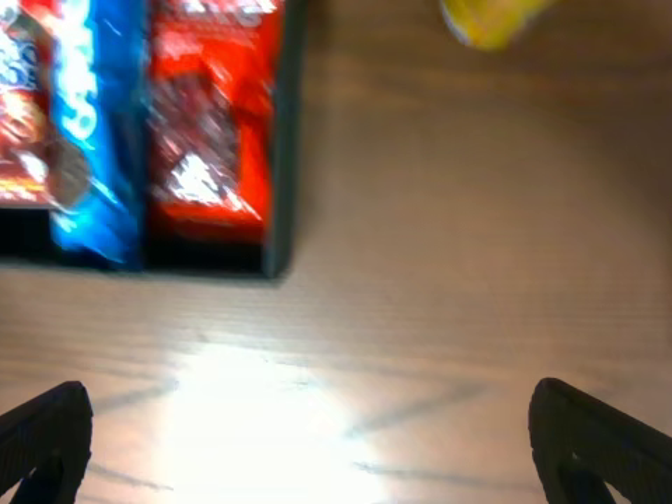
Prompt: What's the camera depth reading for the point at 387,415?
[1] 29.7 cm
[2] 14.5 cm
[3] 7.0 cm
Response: 1

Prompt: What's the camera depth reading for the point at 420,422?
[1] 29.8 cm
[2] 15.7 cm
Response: 1

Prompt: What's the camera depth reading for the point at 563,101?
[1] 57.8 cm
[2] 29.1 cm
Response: 2

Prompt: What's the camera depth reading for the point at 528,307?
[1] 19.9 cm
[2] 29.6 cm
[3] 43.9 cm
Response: 2

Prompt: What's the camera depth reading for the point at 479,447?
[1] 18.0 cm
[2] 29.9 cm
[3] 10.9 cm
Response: 2

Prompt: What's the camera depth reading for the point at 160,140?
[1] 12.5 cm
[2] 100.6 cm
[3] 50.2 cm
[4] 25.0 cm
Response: 4

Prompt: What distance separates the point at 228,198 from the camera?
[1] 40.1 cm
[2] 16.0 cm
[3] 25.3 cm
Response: 3

